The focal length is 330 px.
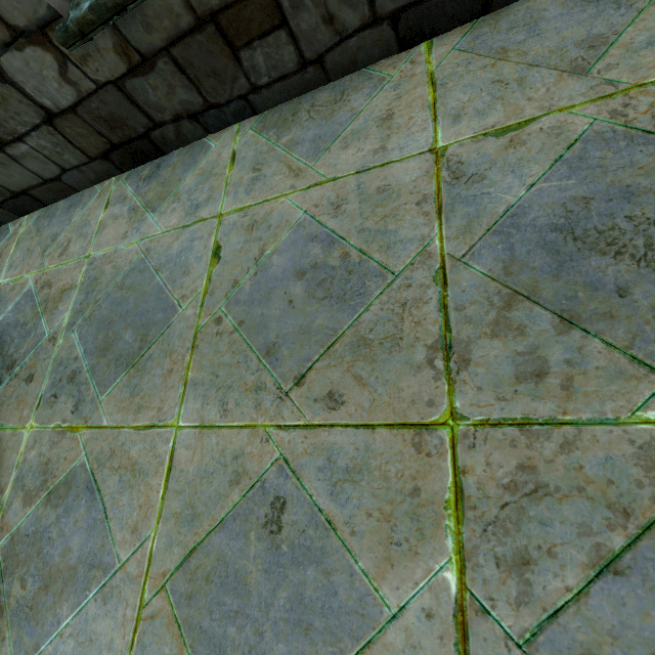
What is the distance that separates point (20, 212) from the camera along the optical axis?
3047 mm

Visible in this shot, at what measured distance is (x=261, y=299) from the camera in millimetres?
1610

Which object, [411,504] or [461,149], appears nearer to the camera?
[411,504]

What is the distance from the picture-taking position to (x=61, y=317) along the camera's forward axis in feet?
7.45

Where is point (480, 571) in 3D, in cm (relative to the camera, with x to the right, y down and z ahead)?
(44, 71, 95)

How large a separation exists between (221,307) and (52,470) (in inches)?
51.9

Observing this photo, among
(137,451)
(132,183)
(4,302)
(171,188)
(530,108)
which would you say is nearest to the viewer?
(530,108)

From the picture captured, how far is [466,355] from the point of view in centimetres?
115

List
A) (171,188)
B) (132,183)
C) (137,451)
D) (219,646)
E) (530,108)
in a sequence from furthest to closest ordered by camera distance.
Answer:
(132,183)
(171,188)
(137,451)
(530,108)
(219,646)

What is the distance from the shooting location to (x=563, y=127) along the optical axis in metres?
1.28

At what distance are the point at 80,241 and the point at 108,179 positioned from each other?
568mm

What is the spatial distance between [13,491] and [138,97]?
8.05 ft

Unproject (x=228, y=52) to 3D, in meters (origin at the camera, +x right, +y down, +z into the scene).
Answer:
(-0.54, -1.51, 1.80)

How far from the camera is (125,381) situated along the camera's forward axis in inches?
71.2

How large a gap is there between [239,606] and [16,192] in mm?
3594

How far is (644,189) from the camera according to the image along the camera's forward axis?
3.61 feet

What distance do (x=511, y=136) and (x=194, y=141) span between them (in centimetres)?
203

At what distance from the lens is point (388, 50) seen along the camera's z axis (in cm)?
178

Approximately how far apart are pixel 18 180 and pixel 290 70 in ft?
8.09

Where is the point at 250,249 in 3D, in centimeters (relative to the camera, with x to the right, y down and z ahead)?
(-41, -42, 175)

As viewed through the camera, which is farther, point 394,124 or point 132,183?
point 132,183

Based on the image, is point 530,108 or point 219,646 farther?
point 530,108

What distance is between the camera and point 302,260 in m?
1.59
